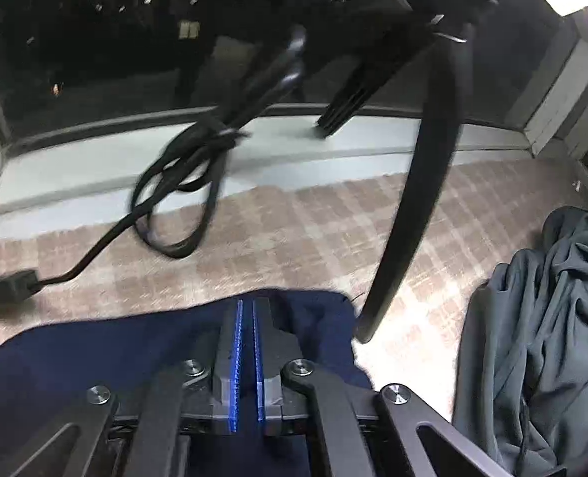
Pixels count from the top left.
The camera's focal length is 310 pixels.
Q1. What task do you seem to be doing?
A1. Handling cloth, perhaps folding it

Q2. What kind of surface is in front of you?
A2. A light brown, wood-look surface

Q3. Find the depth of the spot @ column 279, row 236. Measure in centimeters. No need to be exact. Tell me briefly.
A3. Somewhere near 19 centimetres.

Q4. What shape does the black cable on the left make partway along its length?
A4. A loop

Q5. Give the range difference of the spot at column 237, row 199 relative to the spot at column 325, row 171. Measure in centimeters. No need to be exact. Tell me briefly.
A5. Close to -4 centimetres.

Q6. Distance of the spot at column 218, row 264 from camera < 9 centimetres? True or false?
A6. False

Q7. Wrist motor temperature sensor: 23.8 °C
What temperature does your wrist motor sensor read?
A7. 23.8 °C

